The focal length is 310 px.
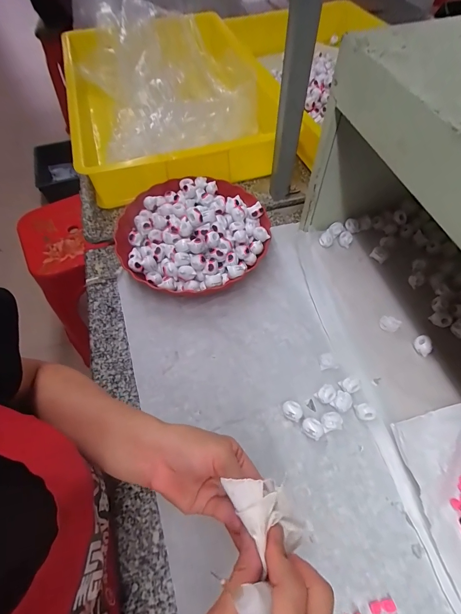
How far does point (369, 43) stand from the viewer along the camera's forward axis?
30.7cm

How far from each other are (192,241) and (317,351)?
23.9 cm

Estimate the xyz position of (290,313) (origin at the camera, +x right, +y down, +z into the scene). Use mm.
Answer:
(93, 10, 479)

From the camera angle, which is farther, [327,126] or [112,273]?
[112,273]

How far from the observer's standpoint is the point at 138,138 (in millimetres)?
627

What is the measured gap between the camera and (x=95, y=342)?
463 mm

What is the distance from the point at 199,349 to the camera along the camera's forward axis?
0.450 m

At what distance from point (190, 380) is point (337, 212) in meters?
0.361

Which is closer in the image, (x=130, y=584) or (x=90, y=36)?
(x=130, y=584)

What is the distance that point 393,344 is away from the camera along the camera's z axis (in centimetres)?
42.9

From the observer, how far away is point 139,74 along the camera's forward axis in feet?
2.597

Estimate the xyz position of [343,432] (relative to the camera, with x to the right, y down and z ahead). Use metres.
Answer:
(0.141, 0.157, 0.389)

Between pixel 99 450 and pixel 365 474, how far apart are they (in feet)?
0.976

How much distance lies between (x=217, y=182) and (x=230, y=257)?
0.177 m

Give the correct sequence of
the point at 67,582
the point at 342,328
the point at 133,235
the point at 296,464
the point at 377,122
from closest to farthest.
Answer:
the point at 67,582 → the point at 377,122 → the point at 296,464 → the point at 342,328 → the point at 133,235

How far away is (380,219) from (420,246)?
7.8 centimetres

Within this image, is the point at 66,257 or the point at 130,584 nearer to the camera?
the point at 130,584

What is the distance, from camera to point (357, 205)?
1.692ft

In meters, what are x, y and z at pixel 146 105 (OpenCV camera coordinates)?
(-0.194, -0.468, 0.723)

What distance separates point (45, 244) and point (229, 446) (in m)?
0.923

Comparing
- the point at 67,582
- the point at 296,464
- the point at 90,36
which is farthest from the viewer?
the point at 90,36

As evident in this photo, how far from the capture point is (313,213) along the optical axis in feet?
1.673

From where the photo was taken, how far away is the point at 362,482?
0.362m
